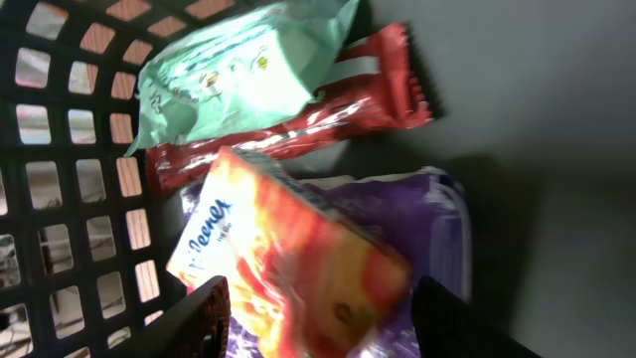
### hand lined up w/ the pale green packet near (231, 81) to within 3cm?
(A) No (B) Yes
A

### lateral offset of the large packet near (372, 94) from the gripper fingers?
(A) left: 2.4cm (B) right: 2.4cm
B

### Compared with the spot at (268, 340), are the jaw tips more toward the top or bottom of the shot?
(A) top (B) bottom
A

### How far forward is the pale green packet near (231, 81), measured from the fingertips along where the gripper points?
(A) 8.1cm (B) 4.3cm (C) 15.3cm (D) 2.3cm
A

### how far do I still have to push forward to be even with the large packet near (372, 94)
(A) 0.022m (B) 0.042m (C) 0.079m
C

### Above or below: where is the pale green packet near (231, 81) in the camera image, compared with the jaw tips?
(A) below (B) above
B

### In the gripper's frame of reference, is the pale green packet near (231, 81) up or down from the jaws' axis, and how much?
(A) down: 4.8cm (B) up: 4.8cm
B

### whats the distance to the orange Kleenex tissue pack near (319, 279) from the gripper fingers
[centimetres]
0.4cm

